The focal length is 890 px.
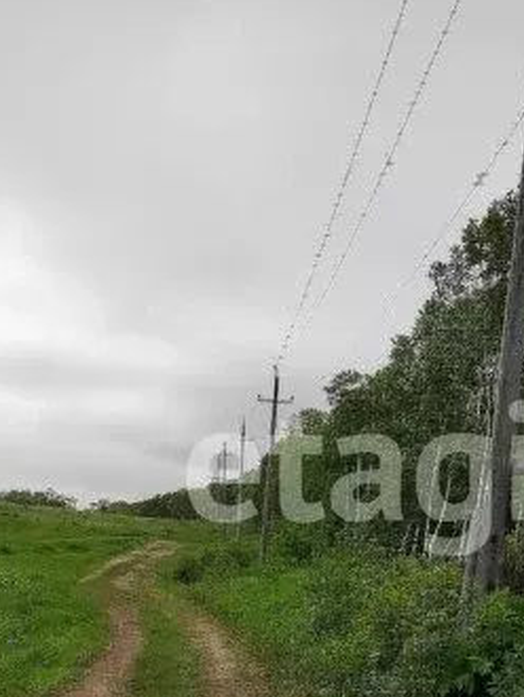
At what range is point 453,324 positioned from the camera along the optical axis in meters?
31.7

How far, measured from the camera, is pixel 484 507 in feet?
37.1

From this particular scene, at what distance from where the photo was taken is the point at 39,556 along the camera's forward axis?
38.1m

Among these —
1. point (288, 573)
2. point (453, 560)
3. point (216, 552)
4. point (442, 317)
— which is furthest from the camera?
point (216, 552)

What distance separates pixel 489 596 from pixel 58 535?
4555 cm

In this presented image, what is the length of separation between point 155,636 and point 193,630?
5.98 ft

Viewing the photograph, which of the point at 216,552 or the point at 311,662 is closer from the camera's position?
the point at 311,662

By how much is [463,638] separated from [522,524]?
60.9 ft

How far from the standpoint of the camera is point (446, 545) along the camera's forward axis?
22672 mm

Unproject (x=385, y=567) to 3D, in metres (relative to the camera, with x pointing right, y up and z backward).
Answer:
(2.57, -4.57, -17.88)

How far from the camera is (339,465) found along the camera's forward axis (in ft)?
133

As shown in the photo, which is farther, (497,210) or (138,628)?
(497,210)

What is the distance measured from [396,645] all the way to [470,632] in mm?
1957

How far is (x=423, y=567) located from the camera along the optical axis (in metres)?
16.0

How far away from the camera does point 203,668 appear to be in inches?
575

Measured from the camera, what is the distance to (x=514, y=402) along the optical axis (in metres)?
10.9

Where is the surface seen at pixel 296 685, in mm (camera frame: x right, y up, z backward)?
(500, -4945, -12505)

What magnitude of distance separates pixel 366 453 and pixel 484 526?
1001 inches

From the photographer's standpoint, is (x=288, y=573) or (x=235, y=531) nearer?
(x=288, y=573)

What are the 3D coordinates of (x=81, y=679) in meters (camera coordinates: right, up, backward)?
(-2.66, -4.90, -12.95)

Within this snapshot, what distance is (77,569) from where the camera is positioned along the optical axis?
35337 millimetres

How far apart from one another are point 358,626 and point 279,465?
39066 millimetres

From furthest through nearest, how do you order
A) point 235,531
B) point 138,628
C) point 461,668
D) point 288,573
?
point 235,531 → point 288,573 → point 138,628 → point 461,668
